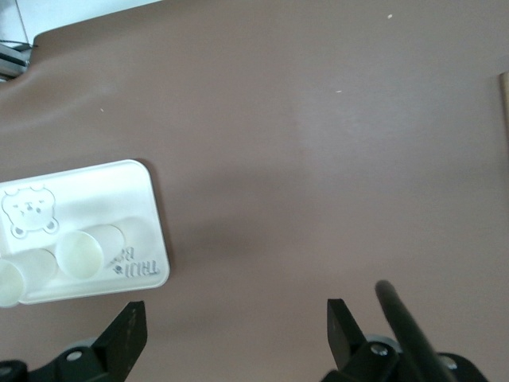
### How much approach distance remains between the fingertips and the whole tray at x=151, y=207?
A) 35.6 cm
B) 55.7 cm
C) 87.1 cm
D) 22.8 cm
A

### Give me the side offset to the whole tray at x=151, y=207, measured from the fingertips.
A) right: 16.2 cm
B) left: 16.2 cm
B

